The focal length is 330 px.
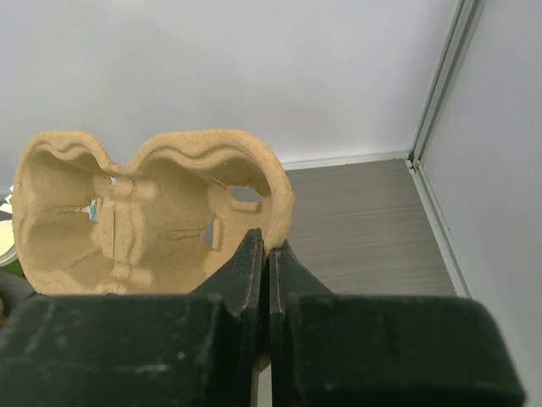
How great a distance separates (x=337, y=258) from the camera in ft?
2.187

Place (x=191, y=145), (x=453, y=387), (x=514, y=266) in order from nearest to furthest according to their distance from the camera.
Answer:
(x=453, y=387) → (x=191, y=145) → (x=514, y=266)

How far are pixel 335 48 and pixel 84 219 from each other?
0.543 m

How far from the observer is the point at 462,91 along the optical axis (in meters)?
0.583

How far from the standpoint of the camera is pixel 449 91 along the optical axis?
24.78 inches

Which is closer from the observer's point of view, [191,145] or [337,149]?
[191,145]

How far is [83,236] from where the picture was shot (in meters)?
0.229

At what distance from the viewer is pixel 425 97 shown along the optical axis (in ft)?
2.297

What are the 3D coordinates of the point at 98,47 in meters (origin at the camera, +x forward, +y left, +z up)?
(0.594, 0.314, 0.280)

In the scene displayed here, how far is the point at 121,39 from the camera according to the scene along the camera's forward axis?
1.912 ft

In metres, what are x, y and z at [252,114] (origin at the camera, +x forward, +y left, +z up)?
(0.726, 0.043, 0.193)

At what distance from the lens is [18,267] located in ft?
2.133

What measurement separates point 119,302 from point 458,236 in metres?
0.718

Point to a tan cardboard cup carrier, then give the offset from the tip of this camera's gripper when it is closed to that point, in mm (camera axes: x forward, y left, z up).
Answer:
[144,212], offset (16, 61, 13)

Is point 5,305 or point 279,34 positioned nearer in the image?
point 279,34

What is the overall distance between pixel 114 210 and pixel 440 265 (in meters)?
0.629

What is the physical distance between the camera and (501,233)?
0.509 m
